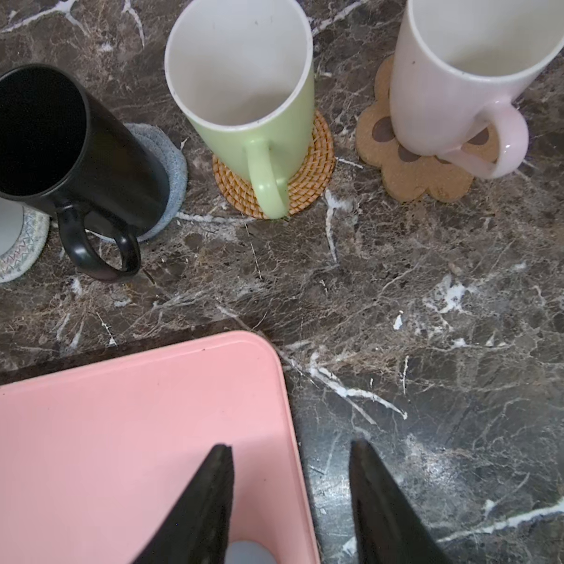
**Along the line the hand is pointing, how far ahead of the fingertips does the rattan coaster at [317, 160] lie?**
~221 millimetres

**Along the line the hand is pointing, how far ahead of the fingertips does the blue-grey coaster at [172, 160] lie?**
~233 millimetres

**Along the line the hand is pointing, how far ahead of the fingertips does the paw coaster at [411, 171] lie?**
~207 millimetres

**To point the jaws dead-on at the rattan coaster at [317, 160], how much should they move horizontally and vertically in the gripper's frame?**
20 millimetres to the right, then 53 millimetres up

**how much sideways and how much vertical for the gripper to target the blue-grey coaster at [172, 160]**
108 millimetres to the left, then 51 millimetres up

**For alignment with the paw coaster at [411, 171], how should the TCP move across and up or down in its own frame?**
97 millimetres to the right, then 46 millimetres up

